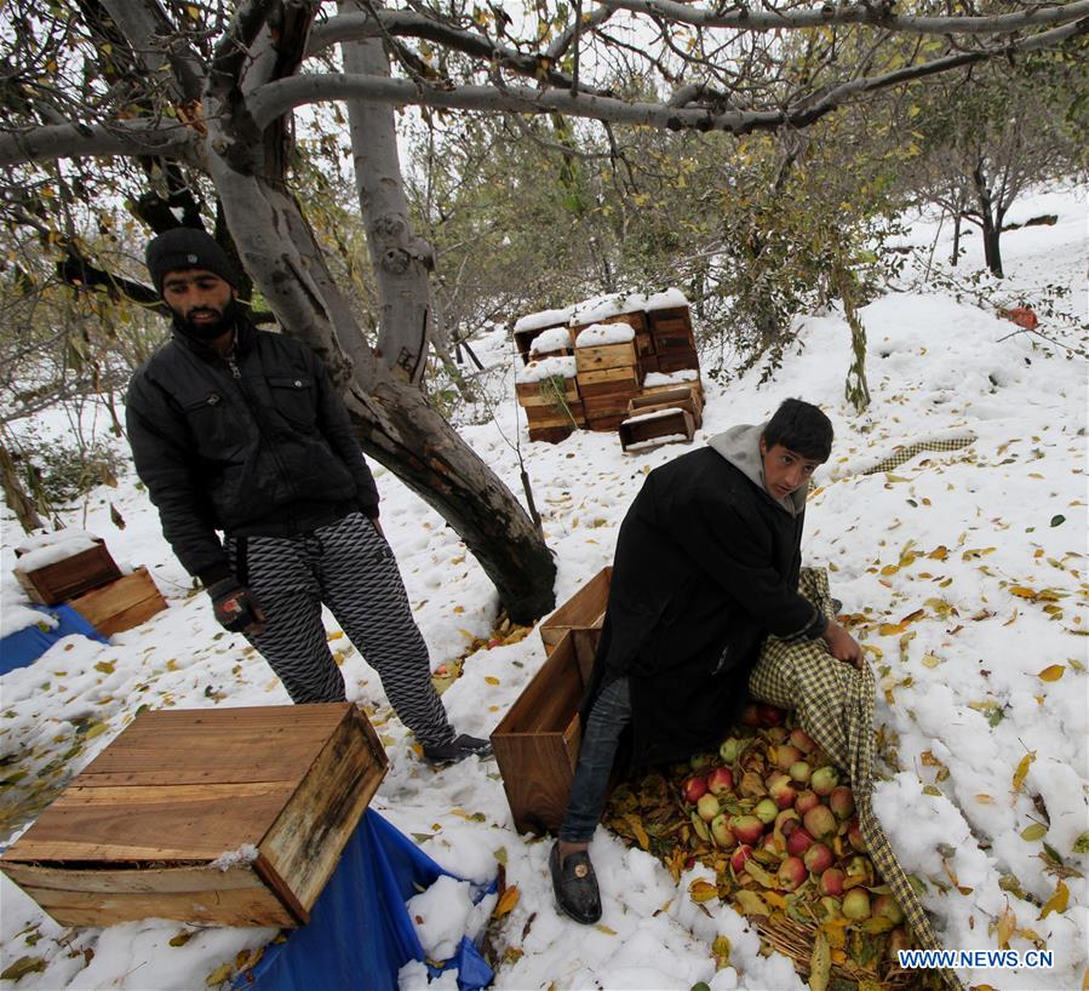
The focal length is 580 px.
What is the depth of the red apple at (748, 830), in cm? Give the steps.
Edge pixels: (731, 830), (764, 830)
Physical span ≈ 11.3 cm
Apparent span = 764 - 731 = 33 px
Depth = focal length * physical span / apparent span = 580 * 11.3 / 33 = 198.6 cm
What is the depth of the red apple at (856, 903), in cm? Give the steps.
Edge pixels: (856, 888), (856, 922)
Physical span ≈ 10.0 cm
Apparent span = 922 - 888 = 34 px
Depth = focal length * physical span / apparent span = 580 * 10.0 / 34 = 170.6 cm
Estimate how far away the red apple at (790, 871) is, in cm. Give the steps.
Edge pixels: (789, 856), (789, 891)
Physical span ≈ 11.3 cm
Apparent span = 891 - 856 = 35 px
Depth = focal length * physical span / apparent span = 580 * 11.3 / 35 = 187.3 cm
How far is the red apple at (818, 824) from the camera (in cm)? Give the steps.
Edge pixels: (812, 806), (825, 837)
Physical span ≈ 11.1 cm
Apparent span = sqrt((825 - 812)^2 + (837 - 806)^2) = 34 px
Depth = focal length * physical span / apparent span = 580 * 11.1 / 34 = 189.4 cm
